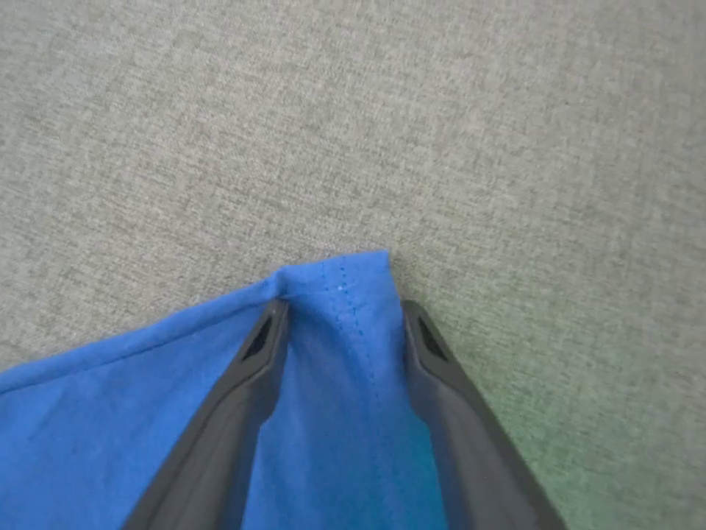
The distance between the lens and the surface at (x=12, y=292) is 4.7 inches.
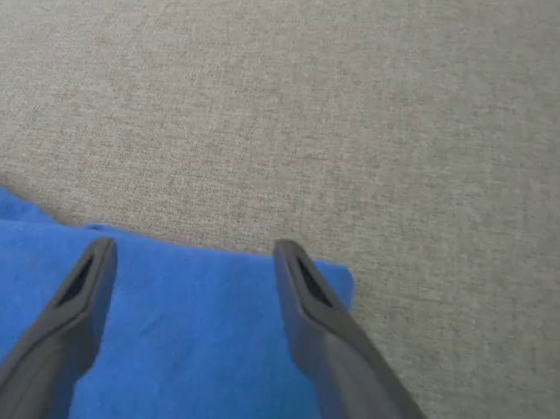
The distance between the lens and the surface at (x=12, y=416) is 2.1 inches.
